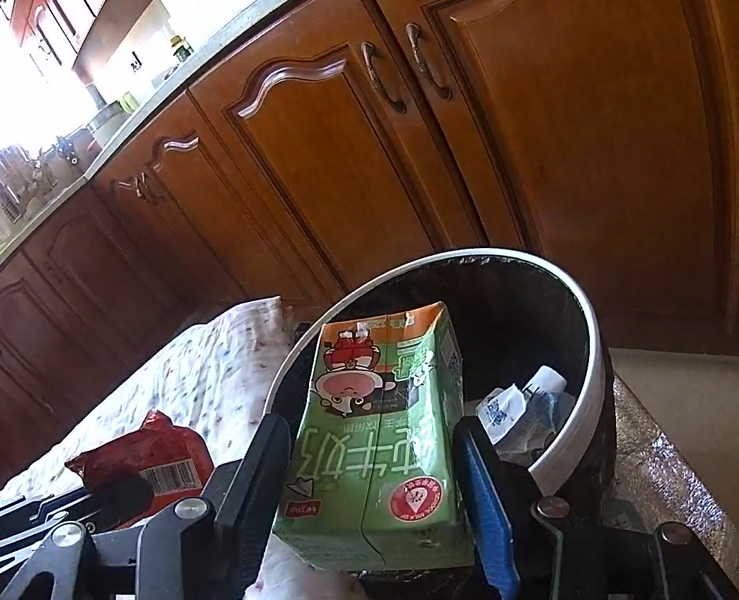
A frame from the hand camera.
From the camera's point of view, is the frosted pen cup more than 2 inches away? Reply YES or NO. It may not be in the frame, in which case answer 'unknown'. unknown
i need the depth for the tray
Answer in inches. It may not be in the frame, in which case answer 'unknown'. unknown
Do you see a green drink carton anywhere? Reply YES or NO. YES
